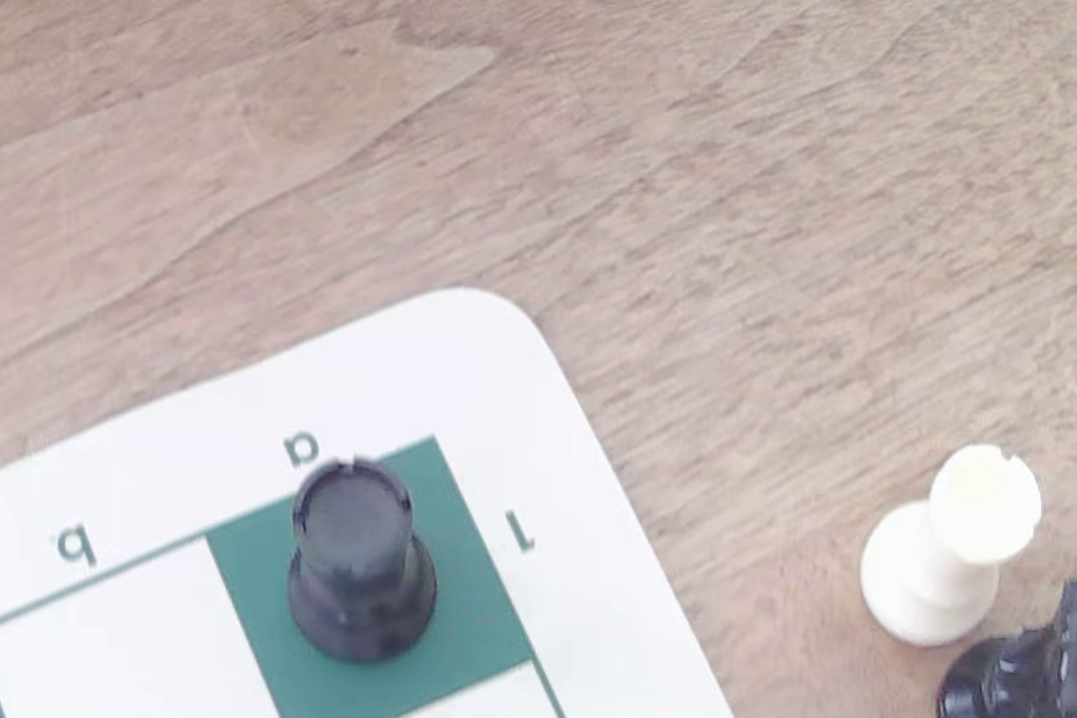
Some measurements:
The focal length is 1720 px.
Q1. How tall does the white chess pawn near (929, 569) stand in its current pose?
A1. 3.5 centimeters

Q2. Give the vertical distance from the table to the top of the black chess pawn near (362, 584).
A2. 3.4 centimeters

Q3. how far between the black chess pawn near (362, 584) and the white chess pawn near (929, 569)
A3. 8.1 centimeters

